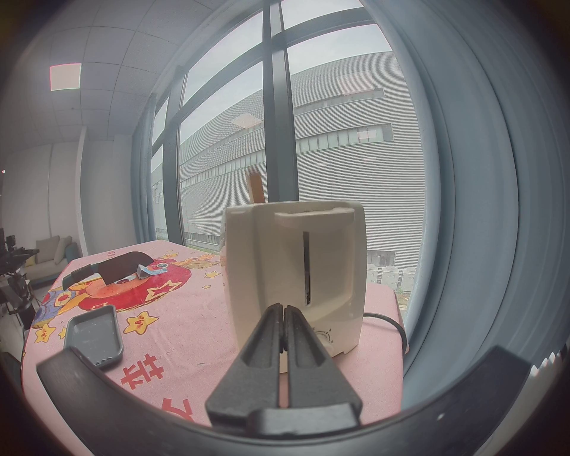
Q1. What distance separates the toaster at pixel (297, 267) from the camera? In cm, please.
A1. 10.8 cm

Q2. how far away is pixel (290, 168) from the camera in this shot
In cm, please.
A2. 68.9 cm

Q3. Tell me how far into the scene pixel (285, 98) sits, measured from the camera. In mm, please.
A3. 633 mm

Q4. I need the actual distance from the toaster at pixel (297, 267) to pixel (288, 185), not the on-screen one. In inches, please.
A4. 24.4 in

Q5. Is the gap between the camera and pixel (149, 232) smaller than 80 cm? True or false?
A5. False

